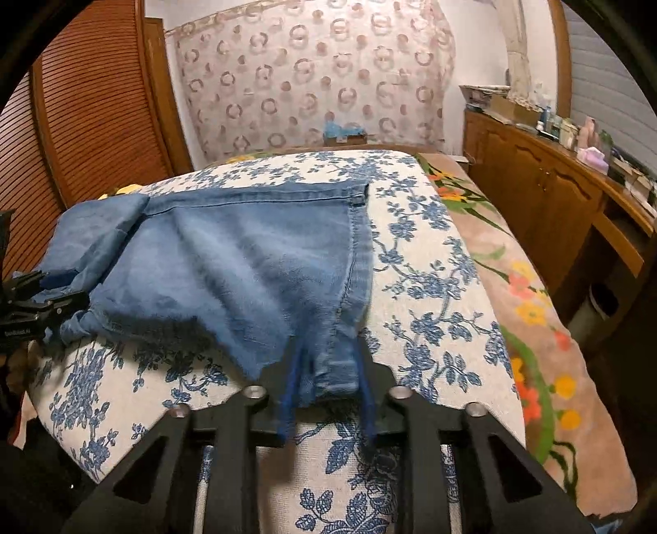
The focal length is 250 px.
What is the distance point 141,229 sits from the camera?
265mm

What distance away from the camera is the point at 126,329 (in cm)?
15.5

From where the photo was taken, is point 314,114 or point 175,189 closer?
point 175,189

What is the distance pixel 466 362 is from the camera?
12.8 centimetres

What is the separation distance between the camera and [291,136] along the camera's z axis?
6.220 feet

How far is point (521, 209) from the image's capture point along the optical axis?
1.089 m

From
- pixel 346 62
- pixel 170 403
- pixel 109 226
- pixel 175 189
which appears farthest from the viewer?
pixel 346 62

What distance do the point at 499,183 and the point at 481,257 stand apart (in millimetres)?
1177

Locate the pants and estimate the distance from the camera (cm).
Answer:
(246, 263), 18.7 cm

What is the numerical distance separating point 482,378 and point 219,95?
7.987 ft

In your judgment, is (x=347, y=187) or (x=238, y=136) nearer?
(x=347, y=187)

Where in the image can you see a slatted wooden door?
(82,123)

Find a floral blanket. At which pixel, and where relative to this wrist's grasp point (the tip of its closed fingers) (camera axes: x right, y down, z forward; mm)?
(534, 296), offset (478, -3, 311)

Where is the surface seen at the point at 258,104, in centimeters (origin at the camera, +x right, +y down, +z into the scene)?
(-54.3, -146.2, 170.2)

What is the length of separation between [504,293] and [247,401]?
0.567 metres

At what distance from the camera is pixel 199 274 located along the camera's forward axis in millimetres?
183

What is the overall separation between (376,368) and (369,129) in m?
2.141

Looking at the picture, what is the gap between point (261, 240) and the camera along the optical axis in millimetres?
205

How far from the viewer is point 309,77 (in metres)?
1.534

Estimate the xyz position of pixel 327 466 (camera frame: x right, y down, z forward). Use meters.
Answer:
(0.001, 0.089, 0.101)
